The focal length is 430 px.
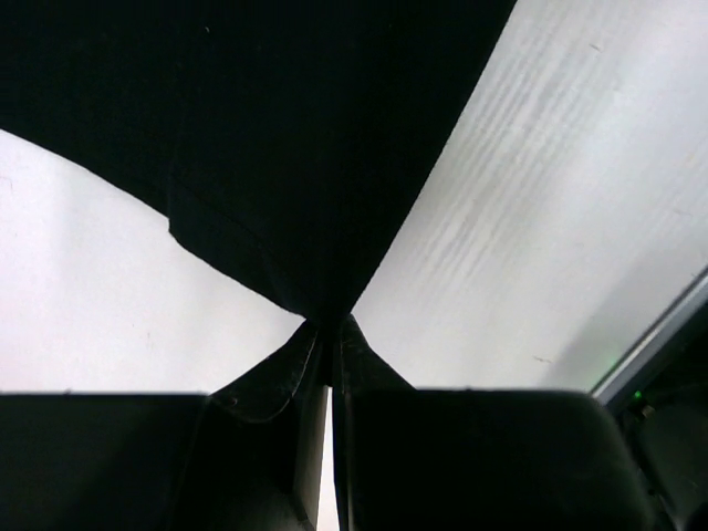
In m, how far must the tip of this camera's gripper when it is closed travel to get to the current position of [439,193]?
0.082

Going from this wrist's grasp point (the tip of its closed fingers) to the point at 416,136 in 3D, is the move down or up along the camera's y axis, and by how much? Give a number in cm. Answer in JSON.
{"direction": "up", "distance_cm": 7.5}

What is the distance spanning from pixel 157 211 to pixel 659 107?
8.86 inches

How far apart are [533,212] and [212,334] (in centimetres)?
18.0

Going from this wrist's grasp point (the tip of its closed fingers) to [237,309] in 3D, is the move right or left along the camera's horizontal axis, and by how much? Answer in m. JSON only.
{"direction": "left", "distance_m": 0.056}

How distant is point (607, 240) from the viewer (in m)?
0.192

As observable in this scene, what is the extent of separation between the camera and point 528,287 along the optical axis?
0.680ft

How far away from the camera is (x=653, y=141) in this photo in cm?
17.2

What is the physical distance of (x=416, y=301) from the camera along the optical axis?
0.219 metres

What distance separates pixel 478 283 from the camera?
0.210 meters

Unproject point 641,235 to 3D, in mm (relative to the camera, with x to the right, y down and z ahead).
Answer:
(129, -17, 189)

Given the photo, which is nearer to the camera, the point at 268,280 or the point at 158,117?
the point at 158,117

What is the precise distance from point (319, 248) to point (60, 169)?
0.135 meters

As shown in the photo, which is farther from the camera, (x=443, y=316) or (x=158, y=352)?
(x=158, y=352)

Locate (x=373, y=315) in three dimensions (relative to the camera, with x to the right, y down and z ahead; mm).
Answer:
(13, 23, 226)

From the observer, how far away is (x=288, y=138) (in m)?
0.192

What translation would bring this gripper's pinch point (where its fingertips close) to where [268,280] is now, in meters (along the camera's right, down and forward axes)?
(-0.036, -0.013, 0.073)

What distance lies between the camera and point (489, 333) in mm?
222

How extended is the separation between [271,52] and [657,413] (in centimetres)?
24.8

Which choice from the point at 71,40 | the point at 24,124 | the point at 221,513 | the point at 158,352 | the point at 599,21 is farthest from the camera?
the point at 158,352

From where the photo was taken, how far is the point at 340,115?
183 mm

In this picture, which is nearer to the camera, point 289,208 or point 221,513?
point 221,513

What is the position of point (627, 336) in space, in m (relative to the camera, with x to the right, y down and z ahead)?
(0.138, 0.032, 0.212)

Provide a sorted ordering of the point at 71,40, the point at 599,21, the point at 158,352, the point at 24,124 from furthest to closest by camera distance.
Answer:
the point at 158,352
the point at 24,124
the point at 71,40
the point at 599,21

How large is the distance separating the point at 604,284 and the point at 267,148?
16.9 centimetres

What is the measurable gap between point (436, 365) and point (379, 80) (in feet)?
0.480

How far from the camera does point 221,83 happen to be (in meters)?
0.186
